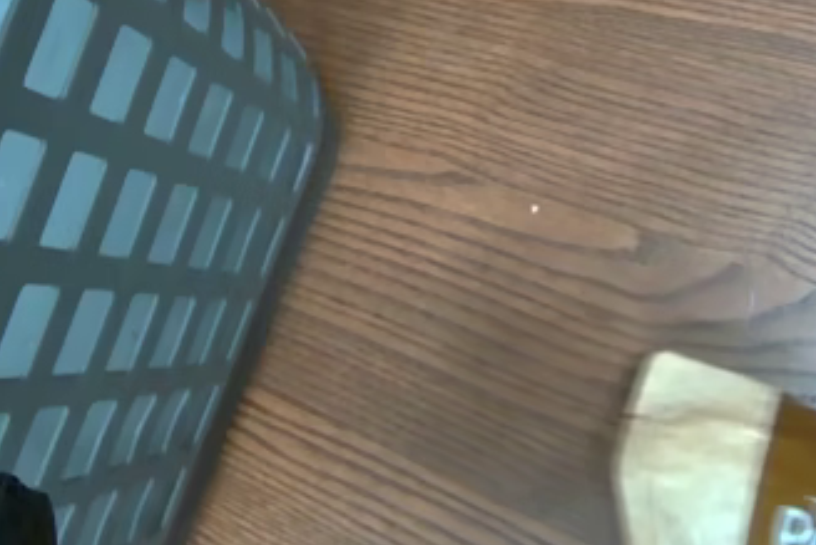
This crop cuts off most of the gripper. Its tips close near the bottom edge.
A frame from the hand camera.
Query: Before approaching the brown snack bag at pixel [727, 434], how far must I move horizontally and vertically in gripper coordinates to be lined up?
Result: Right by 10.7 cm, down by 11.6 cm
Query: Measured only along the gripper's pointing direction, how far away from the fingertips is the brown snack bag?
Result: 15.6 cm
